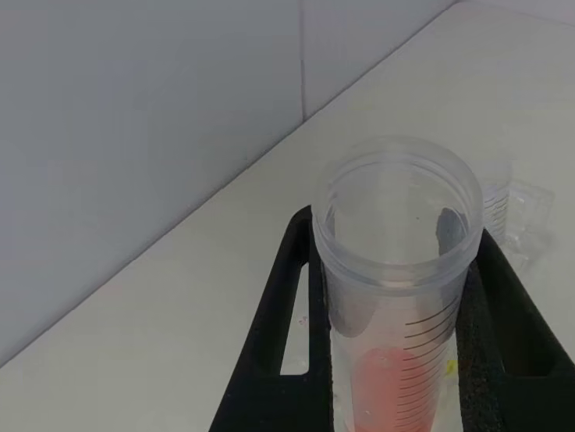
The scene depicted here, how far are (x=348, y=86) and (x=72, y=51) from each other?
0.35m

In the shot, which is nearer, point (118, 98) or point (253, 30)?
point (118, 98)

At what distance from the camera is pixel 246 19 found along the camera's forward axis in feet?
1.37

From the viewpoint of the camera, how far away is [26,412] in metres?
0.33

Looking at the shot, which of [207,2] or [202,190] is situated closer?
[207,2]

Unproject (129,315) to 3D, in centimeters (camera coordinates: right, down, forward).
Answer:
(-11.3, 7.3, 37.6)

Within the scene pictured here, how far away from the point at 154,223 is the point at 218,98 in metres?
0.11

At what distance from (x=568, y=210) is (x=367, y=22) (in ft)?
1.00

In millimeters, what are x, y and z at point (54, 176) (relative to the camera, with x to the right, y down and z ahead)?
(-144, -24, 331)

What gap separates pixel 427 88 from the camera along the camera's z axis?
584 millimetres

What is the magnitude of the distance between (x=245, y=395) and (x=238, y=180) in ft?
1.35

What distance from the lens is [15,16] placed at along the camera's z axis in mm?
277

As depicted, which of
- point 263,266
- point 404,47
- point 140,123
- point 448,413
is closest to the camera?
point 448,413

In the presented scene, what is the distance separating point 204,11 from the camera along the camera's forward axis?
1.241 ft

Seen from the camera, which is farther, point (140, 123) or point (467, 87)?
point (467, 87)

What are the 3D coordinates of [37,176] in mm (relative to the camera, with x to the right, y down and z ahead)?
(-150, -23, 321)

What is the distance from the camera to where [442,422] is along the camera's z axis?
0.29 meters

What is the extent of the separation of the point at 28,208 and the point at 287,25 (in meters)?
0.27

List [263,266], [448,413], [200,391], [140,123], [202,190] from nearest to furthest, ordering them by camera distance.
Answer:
[448,413], [200,391], [140,123], [263,266], [202,190]

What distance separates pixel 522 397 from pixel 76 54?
31.3 centimetres

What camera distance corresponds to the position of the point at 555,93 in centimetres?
56.3

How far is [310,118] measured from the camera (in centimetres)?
54.8

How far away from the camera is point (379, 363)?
0.11 meters
